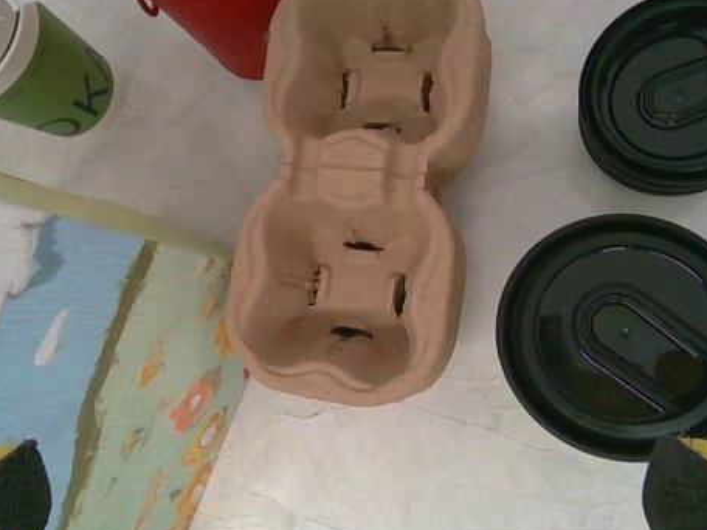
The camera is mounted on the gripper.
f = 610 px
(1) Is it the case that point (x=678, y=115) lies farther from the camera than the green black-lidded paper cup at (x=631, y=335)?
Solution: Yep.
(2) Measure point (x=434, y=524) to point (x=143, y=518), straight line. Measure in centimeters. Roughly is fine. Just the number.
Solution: 15
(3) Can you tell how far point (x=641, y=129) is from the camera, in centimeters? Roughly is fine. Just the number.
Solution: 30
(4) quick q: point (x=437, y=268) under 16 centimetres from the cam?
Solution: Nope.
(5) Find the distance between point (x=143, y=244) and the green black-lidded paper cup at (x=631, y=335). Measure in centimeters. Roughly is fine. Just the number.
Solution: 18
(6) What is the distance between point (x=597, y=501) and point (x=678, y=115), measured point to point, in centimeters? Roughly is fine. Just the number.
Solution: 20
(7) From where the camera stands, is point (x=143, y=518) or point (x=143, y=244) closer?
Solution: point (x=143, y=244)
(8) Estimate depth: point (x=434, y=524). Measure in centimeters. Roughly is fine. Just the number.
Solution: 34
